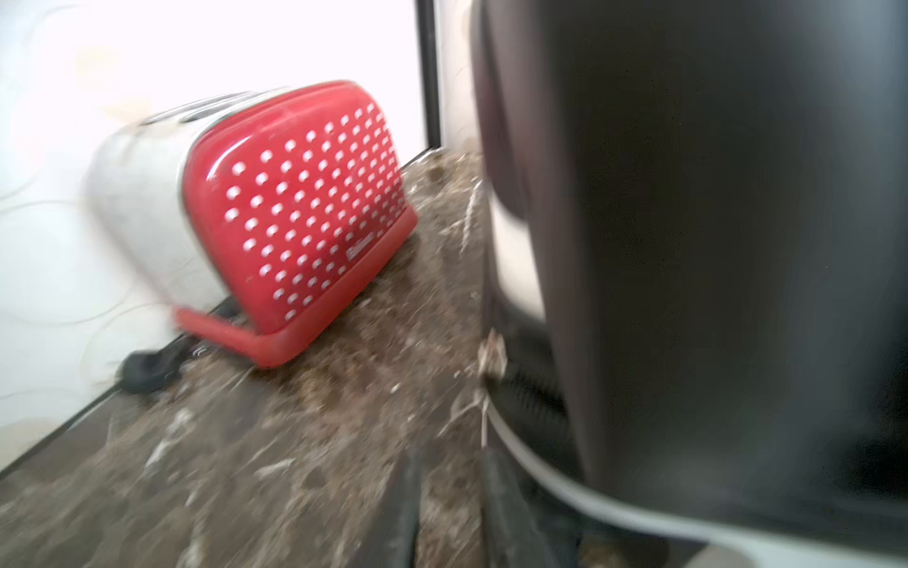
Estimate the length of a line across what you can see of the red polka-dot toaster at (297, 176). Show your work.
Actual size ≈ 28.4 cm
Endpoints: (152, 283), (383, 115)
Size in the image = √((383 − 152)² + (283 − 115)²) = 286 px
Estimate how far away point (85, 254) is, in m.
0.293
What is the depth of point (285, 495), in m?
0.227
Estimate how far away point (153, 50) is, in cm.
30.8
